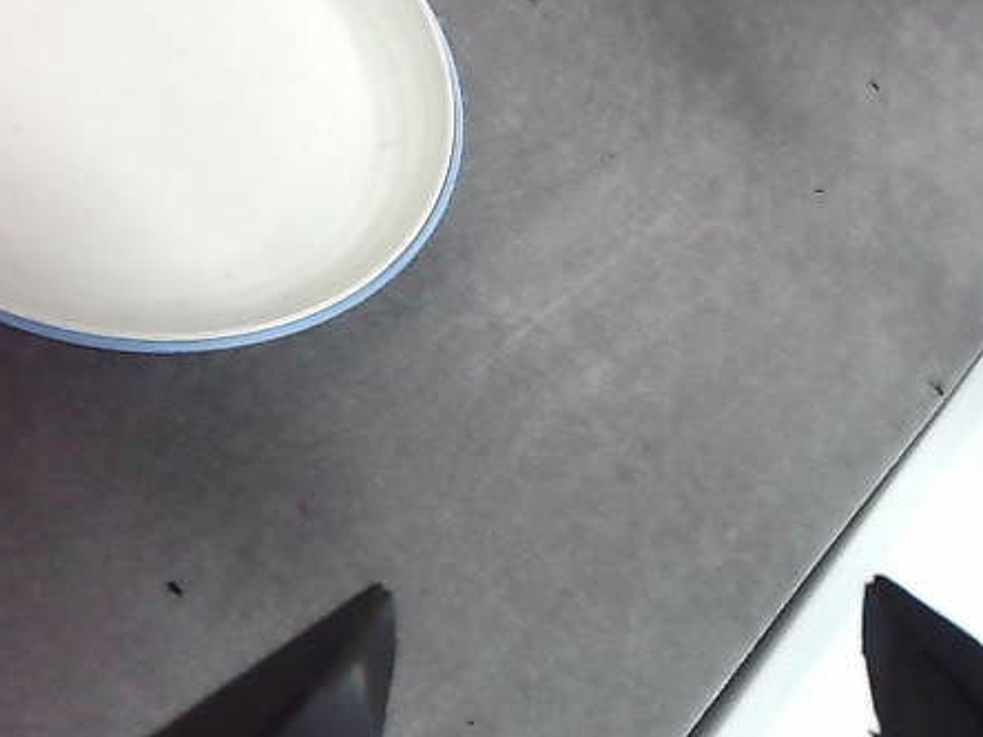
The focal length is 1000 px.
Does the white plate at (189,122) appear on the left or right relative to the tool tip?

Left

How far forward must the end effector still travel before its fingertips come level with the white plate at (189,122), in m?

About 0.242 m

